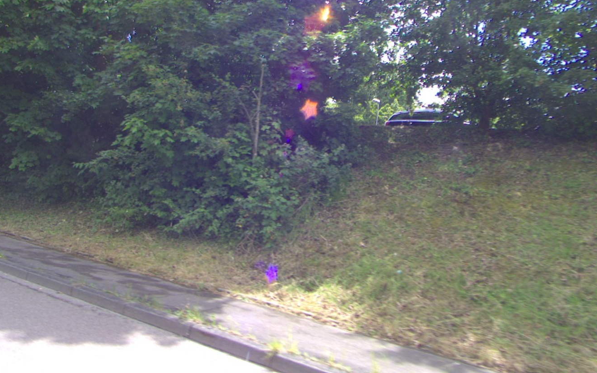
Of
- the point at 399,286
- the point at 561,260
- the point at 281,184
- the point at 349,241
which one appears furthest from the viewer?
the point at 281,184

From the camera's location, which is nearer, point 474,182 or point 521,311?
point 521,311

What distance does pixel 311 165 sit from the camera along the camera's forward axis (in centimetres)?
936

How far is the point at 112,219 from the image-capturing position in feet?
32.2

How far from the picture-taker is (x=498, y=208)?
8.40 m

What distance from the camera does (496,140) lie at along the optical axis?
37.8 feet

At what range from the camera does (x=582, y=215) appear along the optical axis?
7881mm

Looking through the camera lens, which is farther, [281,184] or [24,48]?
[24,48]

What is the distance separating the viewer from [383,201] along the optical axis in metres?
9.28

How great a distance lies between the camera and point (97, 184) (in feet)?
37.8

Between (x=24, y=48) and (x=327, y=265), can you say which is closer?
(x=327, y=265)

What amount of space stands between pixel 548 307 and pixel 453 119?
8759mm

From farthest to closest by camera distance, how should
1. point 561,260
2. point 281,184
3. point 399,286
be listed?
1. point 281,184
2. point 561,260
3. point 399,286

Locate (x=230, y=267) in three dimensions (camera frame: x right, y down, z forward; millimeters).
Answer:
(-1186, 1344, 7588)

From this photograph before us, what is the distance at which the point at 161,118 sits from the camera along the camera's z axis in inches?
334

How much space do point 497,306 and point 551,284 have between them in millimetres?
1035

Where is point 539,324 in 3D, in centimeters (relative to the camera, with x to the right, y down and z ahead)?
(283, 157, 537)

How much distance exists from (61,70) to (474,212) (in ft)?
31.9

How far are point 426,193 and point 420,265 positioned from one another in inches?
104

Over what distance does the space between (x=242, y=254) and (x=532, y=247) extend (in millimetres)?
4752

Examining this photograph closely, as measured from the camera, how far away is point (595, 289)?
603 cm

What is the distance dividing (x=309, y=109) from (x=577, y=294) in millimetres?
7370

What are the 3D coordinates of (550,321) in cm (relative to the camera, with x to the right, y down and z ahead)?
(297, 155, 540)
